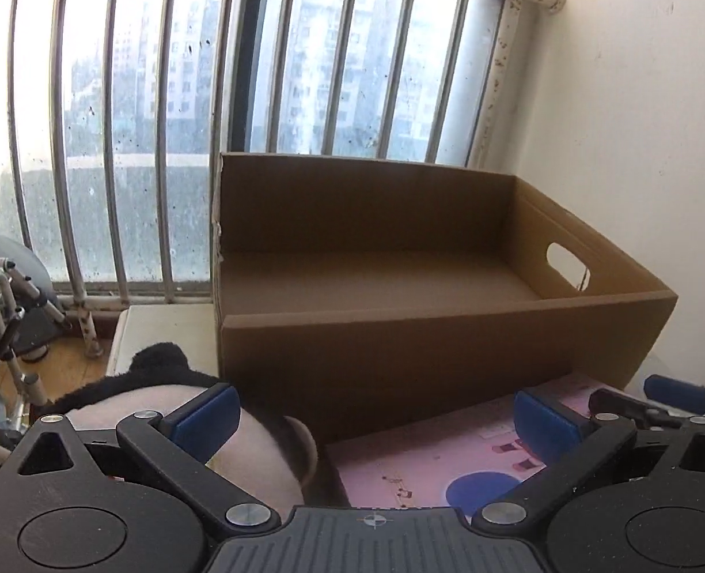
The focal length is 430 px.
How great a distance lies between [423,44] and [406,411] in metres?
0.81

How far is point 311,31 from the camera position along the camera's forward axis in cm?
72.8

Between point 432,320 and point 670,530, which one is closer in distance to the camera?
point 670,530

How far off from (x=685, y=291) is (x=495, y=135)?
1.817 feet

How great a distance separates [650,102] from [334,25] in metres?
0.59

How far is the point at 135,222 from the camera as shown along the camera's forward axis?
816mm

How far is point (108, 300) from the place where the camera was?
2.844 ft

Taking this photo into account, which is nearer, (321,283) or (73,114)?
(321,283)

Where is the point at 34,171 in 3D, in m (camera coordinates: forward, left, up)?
(0.653, 0.637, 0.224)

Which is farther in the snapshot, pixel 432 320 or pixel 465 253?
pixel 465 253

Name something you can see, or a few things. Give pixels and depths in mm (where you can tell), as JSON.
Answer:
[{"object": "plush doll", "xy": [260, 455], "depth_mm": 142}, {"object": "pale bench", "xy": [157, 328], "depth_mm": 297}, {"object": "open cardboard box", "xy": [433, 353], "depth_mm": 203}, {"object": "pink book", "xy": [433, 455]}]

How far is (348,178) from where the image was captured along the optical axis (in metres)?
0.41

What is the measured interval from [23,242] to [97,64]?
39.8 centimetres

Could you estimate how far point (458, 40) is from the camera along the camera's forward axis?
0.76 m

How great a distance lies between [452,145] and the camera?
912mm

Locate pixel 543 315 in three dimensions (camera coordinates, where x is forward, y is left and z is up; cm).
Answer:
(21.7, -10.4, -1.6)

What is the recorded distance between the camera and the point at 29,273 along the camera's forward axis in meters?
0.60

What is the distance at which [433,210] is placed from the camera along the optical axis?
0.46 meters
